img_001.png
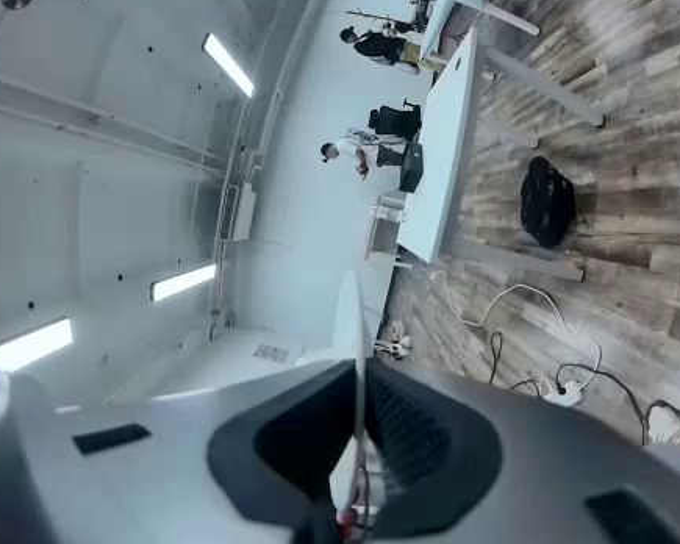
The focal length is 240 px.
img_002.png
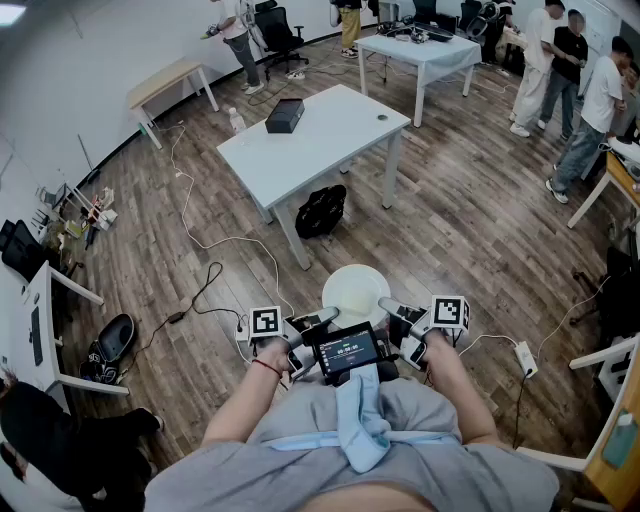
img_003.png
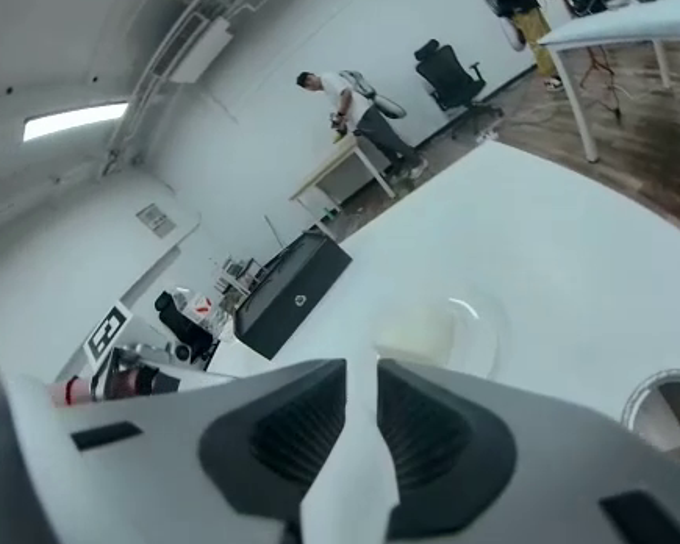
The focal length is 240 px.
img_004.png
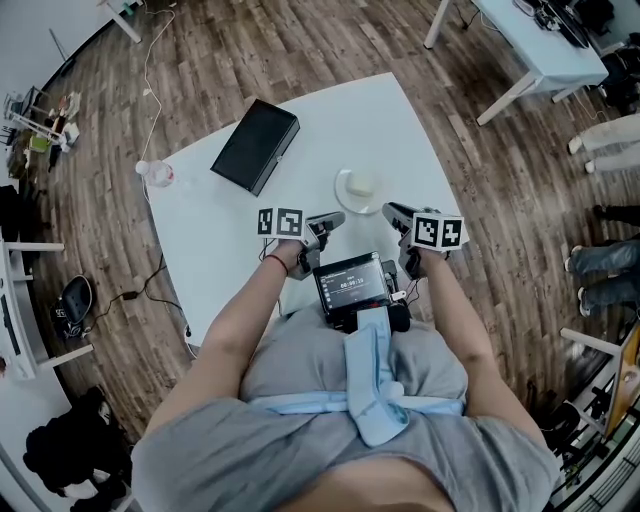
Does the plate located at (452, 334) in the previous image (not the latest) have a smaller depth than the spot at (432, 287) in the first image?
yes
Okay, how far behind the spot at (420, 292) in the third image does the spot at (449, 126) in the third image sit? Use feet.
7.6
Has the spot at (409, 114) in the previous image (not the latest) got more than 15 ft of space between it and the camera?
no
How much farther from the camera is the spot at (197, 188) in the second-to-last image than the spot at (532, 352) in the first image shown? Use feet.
7.9
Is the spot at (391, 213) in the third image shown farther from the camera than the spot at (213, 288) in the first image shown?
no
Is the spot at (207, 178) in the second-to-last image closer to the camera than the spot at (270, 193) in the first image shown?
yes
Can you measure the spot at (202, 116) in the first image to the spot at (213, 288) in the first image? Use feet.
8.7
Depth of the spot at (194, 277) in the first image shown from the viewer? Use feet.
8.7
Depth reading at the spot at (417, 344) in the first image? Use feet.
8.4
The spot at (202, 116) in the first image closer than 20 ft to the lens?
yes
